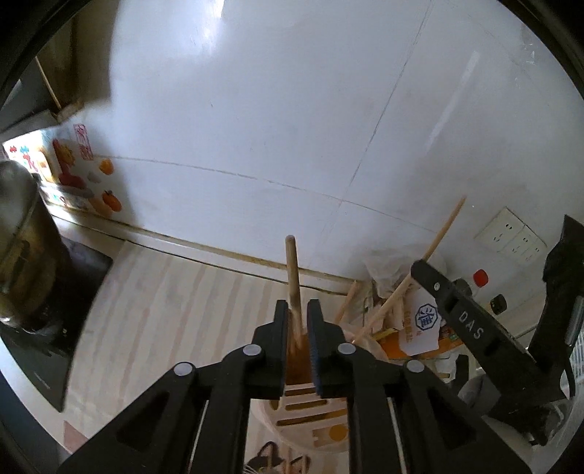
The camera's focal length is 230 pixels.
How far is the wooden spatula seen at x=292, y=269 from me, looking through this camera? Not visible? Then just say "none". 0.132 metres
